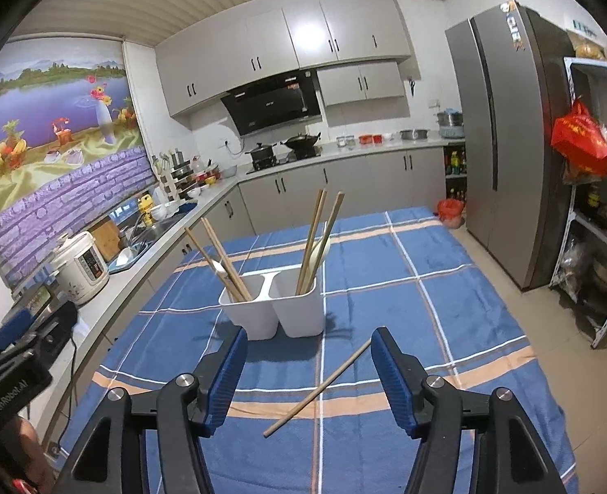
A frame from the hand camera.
Estimate the distance that separates the white two-compartment utensil holder near (272, 306) and the table near (456, 310). Tell me briefly.
Answer: About 0.29 m.
Estimate the distance that separates the grey fridge near (505, 146) and the spot at (352, 132). Tell me briefly.
Answer: About 1.67 m.
Estimate the distance that separates the spot at (359, 434) and the spot at (432, 158). Tell me briefly.
Answer: About 2.36 m.
Estimate the distance that separates the spot at (483, 171) and the spot at (140, 211). Tell me briefly.
Answer: About 2.54 m.
Estimate the distance that separates the spot at (468, 443) and the spot at (124, 100). Tell me briefly.
Answer: About 2.49 m.
Tell me if the table near (456, 310) is nearer to the camera than 0.5 m. Reply YES or NO.
Answer: YES
Camera distance of the white two-compartment utensil holder near (272, 306)? Answer in a sentence.
Answer: Its depth is about 0.35 m.
